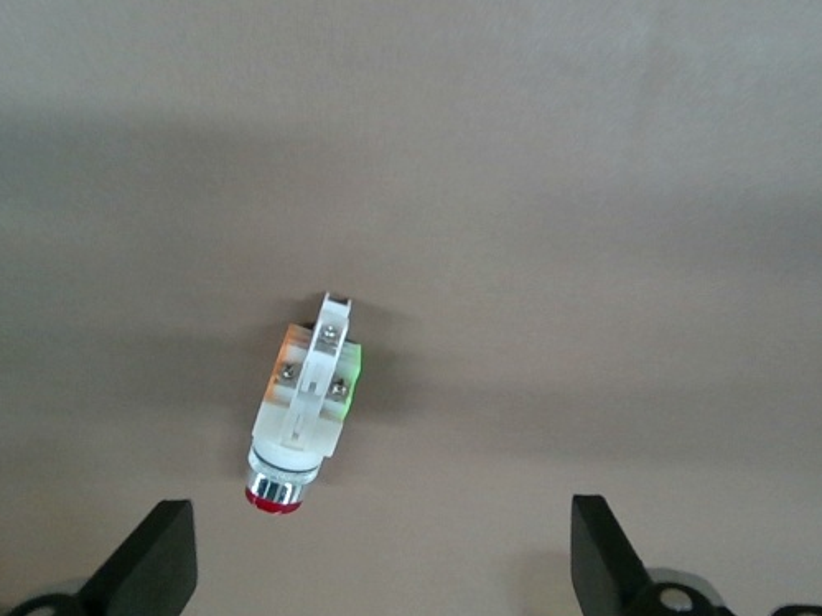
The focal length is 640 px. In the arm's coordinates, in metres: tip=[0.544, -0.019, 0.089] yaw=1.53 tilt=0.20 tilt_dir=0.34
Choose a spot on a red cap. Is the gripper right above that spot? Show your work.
Red cap: at (259, 503)
Going straight down, the gripper lands at: (382, 358)
Gap right in the image ≈ -0.048 m
Gap up in the image ≈ -0.044 m
Image right, in the arm's axes = (cos(yaw), sin(yaw)) = (cos(1.53), sin(1.53)) = (0.041, 0.999)
Image up, in the arm's axes = (-sin(yaw), cos(yaw)) = (-0.999, 0.041)
Move = gap right × image right + gap up × image up = -0.048 × (0.041, 0.999) + (-0.044) × (-0.999, 0.041) = (0.042, -0.050) m
Target = tip + move = (0.544, -0.019) + (0.042, -0.050) = (0.586, -0.069) m
Length of the move = √(0.042² + (-0.050)²) = 0.065 m
Lined up (within 0.02 m)? 0.065 ≥ 0.02, so no
